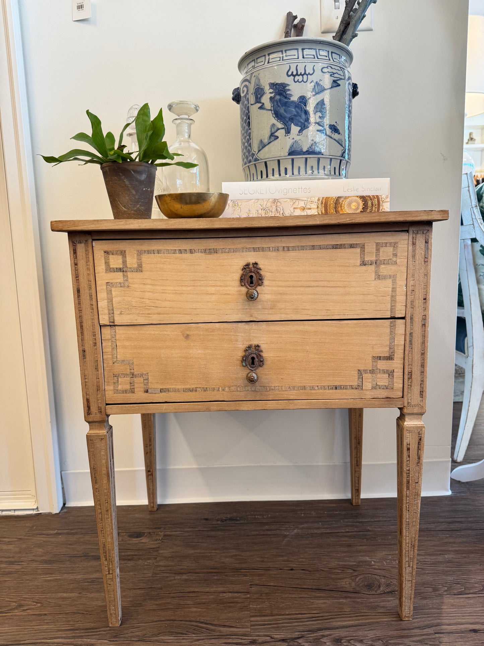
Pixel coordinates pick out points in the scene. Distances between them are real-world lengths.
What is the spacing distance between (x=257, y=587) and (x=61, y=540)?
543 mm

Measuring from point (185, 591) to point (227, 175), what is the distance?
1016mm

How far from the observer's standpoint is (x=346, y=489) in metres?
1.24

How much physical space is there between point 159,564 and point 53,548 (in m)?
0.30

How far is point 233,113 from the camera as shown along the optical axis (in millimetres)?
1109

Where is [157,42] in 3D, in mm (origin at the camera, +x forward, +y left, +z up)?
(1077, 220, 732)

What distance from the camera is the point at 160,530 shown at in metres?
1.11

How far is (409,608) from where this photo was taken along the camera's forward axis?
80cm

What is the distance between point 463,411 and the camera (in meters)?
1.45

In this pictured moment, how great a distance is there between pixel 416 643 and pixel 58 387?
3.44 ft

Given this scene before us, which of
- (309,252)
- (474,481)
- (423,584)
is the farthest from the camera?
(474,481)

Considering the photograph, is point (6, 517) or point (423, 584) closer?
point (423, 584)

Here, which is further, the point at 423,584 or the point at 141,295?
the point at 423,584

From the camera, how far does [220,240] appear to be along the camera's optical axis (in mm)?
718

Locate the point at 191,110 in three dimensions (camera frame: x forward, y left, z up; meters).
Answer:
(0.92, 0.11, 0.48)

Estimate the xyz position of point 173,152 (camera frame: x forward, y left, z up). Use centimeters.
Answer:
(95, 16, 39)

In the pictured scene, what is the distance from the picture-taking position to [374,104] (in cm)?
110

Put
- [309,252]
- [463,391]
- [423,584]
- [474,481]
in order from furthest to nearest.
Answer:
1. [463,391]
2. [474,481]
3. [423,584]
4. [309,252]

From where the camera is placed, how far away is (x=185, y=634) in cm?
79

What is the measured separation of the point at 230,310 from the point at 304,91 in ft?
1.56

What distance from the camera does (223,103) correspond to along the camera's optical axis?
1102 mm

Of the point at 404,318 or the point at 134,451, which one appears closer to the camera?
the point at 404,318

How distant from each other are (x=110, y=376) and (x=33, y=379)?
1.83 ft
